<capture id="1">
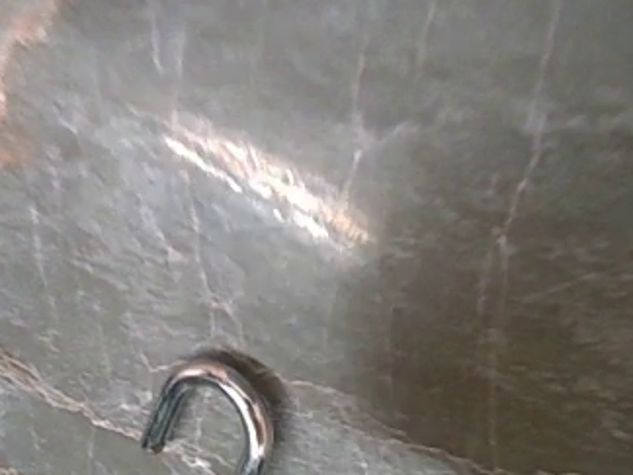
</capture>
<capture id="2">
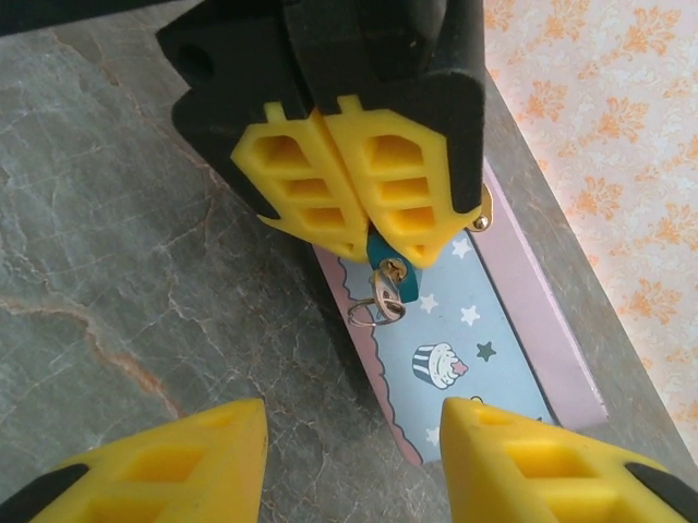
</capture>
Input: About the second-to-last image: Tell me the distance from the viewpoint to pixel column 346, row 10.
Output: about 9.3 centimetres
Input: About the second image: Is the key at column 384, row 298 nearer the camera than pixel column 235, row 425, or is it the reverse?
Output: pixel column 235, row 425
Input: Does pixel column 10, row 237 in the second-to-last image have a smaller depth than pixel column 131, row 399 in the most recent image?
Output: yes
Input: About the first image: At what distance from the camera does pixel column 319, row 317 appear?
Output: about 10.7 centimetres
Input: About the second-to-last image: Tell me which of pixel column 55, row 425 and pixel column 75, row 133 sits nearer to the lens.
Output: pixel column 75, row 133
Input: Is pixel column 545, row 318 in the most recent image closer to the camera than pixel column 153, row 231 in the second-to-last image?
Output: no
